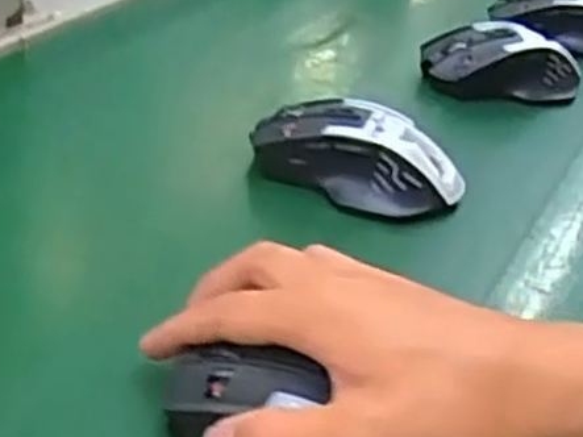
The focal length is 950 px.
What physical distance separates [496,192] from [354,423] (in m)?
0.353

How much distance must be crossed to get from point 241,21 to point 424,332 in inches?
19.39

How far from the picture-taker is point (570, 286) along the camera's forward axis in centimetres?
46.6

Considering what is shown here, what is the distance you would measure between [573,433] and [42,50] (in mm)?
457

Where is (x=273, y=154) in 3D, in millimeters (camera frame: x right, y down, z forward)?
(-10, -34, 504)

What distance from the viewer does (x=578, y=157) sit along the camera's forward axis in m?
0.601

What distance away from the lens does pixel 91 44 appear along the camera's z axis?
661 mm

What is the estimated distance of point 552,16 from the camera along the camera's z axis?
28.11 inches

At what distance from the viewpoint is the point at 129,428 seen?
36.4 cm

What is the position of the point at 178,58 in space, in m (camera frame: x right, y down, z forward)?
(-0.085, -0.120, 0.702)

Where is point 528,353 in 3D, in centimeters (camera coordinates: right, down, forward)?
(7.5, 4.3, 30.4)

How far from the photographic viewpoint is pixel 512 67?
62.2cm

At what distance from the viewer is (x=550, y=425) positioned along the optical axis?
0.983 feet

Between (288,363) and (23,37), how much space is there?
15.13 inches

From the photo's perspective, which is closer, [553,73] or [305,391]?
[305,391]

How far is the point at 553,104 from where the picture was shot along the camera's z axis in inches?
25.12

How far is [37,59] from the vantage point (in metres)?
0.629

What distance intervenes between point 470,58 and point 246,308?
34.5 cm

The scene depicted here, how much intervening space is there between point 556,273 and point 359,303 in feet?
0.624
